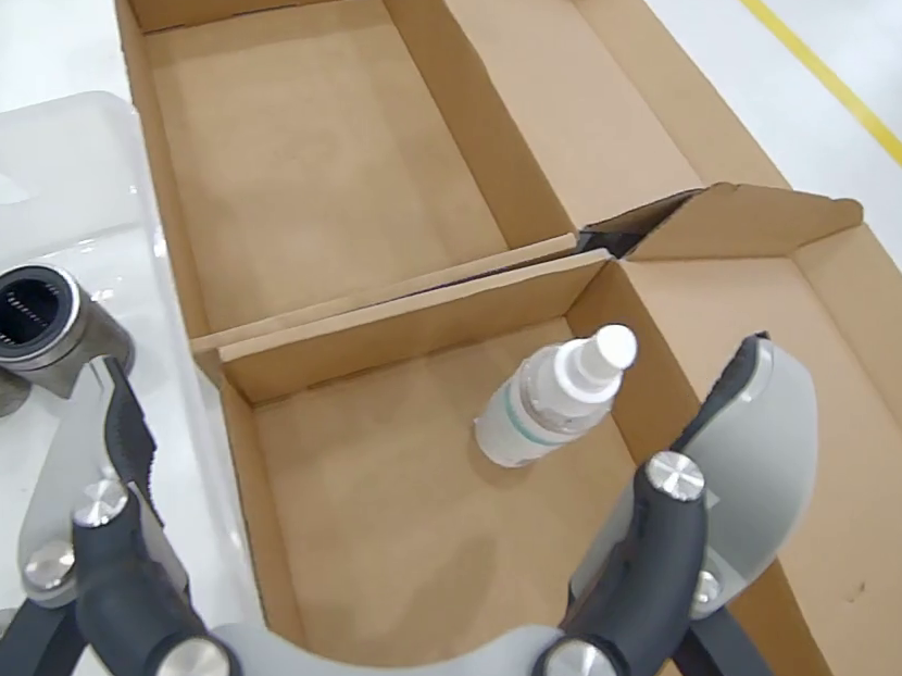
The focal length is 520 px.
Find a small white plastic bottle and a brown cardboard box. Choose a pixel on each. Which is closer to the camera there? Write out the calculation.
Small white plastic bottle: at (559, 408), depth ≈ 20.3 cm
Brown cardboard box: at (872, 421), depth ≈ 32.4 cm
Depths: 20.3 < 32.4
Answer: small white plastic bottle
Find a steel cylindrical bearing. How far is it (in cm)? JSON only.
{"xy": [24, 312], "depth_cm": 25.5}
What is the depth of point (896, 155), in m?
1.388
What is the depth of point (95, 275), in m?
0.325
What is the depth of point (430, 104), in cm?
39.9
